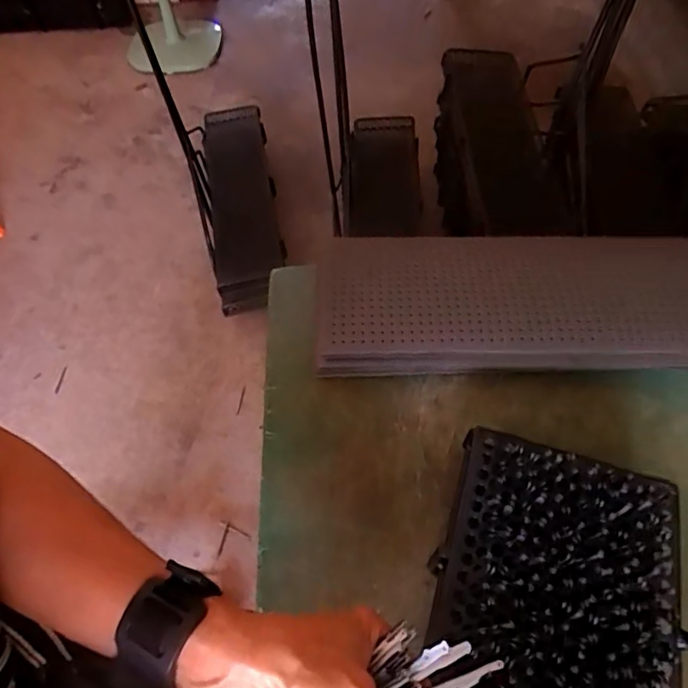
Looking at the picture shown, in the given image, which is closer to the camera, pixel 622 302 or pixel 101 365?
pixel 622 302

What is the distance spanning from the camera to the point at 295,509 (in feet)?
1.412

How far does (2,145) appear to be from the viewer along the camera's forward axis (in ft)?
4.889

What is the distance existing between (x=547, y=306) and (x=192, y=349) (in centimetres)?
87.5

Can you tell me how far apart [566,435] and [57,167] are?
144.4cm

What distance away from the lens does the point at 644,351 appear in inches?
18.66

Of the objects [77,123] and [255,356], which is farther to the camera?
[77,123]

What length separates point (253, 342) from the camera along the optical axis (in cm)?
117.0

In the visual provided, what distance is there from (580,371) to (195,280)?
0.974 m

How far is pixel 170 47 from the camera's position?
63.25 inches

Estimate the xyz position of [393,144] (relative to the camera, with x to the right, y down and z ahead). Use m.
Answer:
(0.117, -0.470, 1.299)

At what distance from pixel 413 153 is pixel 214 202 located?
1.554 feet

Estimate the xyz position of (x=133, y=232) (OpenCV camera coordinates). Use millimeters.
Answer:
(-512, -270, 1339)

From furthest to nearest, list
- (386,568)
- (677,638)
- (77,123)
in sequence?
(77,123) → (386,568) → (677,638)

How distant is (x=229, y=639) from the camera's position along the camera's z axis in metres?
0.259

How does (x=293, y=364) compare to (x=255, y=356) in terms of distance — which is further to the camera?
(x=255, y=356)

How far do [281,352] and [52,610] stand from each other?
278 mm

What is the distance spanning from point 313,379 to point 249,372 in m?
0.676

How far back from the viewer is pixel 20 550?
11.18 inches

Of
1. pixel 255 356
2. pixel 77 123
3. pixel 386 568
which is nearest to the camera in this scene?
pixel 386 568

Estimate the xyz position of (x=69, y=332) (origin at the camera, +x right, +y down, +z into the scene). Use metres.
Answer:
(-0.605, -0.025, 1.215)

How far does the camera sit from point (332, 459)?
0.459m

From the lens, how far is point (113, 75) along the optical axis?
165.6cm
